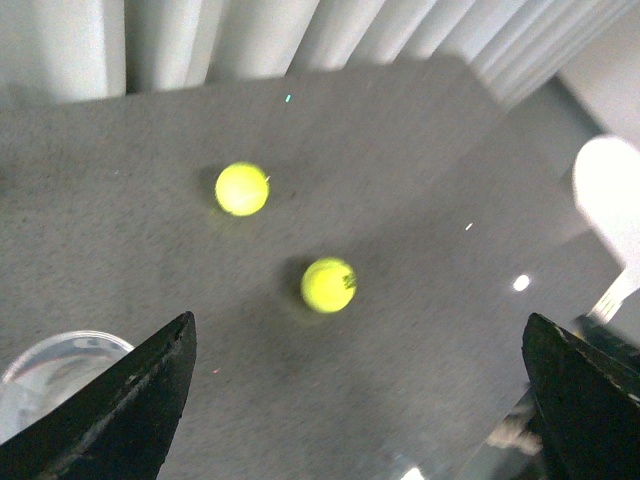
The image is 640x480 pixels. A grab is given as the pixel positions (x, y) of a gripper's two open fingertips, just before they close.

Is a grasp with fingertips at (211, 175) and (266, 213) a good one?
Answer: Yes

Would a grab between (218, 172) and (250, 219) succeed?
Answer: Yes

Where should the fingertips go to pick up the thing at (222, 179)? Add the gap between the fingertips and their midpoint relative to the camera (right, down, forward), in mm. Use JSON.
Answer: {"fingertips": [[209, 178], [269, 210]], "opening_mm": 86, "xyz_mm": [-102, -66, 511]}

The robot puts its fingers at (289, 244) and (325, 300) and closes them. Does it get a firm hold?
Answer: No

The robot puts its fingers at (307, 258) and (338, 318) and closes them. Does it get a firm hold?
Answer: Yes

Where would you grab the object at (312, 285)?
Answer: [[302, 261], [344, 315]]

